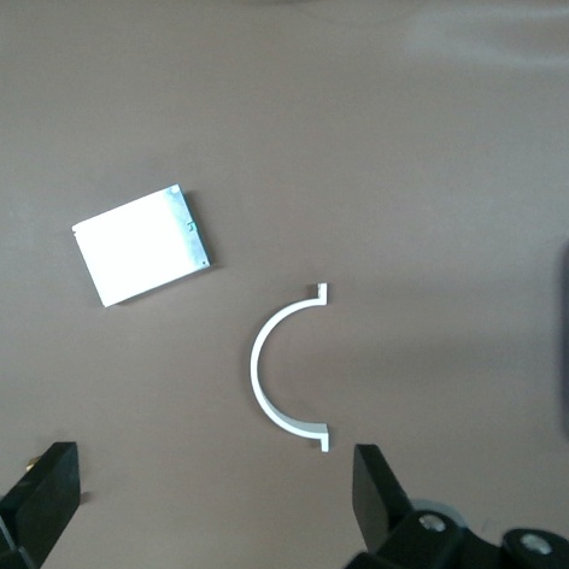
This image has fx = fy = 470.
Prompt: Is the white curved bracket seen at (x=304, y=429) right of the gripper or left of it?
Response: Right

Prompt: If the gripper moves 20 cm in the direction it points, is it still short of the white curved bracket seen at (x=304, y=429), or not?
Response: Yes

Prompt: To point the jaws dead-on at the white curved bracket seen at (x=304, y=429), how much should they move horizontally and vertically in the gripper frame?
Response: 8.0 cm to the right, 13.4 cm down

